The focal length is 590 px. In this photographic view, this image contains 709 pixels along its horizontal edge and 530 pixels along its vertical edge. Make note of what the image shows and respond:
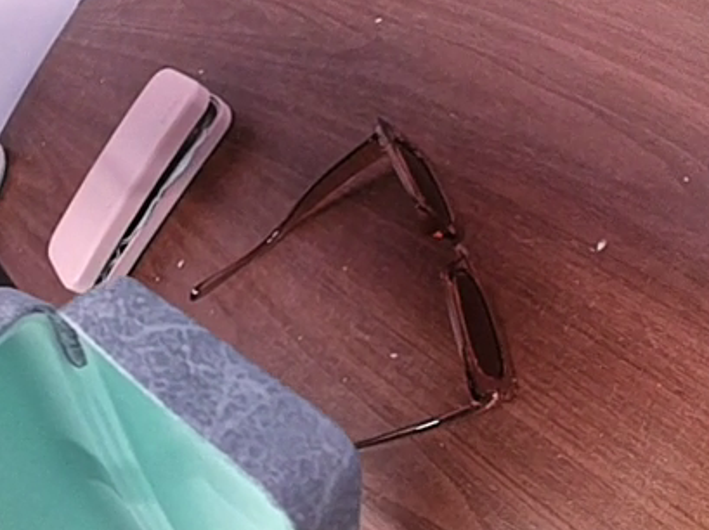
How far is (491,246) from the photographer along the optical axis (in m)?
0.28

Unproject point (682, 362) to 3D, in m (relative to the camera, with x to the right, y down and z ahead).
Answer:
(0.142, 0.040, 0.225)

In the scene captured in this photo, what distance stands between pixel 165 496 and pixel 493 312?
18.4 centimetres

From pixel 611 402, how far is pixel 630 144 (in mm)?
123

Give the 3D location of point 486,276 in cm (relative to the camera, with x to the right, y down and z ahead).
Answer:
(6.3, 0.5, 27.6)

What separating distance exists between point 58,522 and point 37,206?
1.427ft

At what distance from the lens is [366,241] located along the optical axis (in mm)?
311

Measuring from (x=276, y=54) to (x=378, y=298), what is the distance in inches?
7.67

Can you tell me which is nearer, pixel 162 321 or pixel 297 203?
pixel 162 321

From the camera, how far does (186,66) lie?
1.399 ft

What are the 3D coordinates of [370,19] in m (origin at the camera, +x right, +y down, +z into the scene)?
(0.011, -0.158, 0.357)

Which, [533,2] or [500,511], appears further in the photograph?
[533,2]

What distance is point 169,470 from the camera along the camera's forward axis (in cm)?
10.6

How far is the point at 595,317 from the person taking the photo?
247mm

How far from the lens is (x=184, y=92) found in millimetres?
358

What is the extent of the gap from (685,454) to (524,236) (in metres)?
0.12

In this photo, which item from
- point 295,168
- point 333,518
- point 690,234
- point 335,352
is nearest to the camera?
point 333,518

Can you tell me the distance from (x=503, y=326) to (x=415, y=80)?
0.497ft

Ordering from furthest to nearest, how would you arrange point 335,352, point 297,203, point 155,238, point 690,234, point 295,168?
1. point 155,238
2. point 295,168
3. point 297,203
4. point 335,352
5. point 690,234

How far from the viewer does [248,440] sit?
8.1cm

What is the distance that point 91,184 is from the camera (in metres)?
0.39

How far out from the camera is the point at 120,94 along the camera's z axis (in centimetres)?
46.0

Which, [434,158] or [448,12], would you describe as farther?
[448,12]
